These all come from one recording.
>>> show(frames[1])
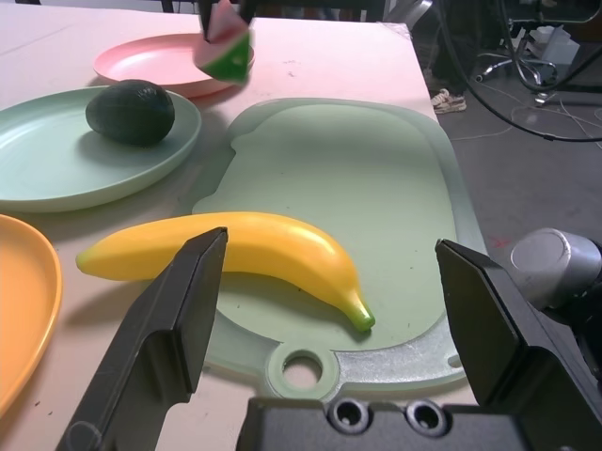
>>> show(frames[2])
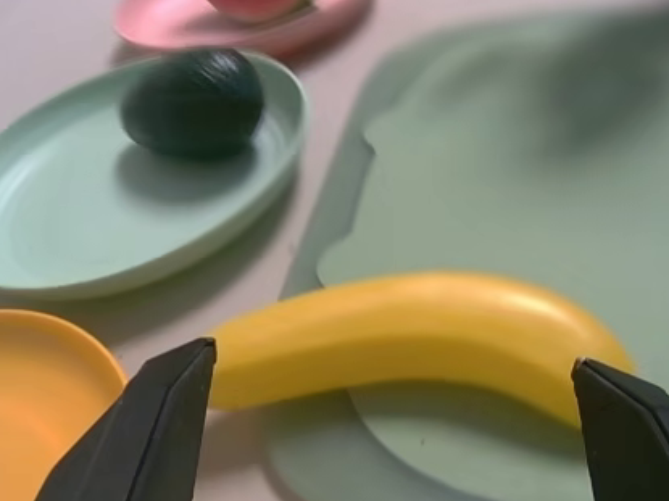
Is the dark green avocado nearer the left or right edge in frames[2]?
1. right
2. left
2
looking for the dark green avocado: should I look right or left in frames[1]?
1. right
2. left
2
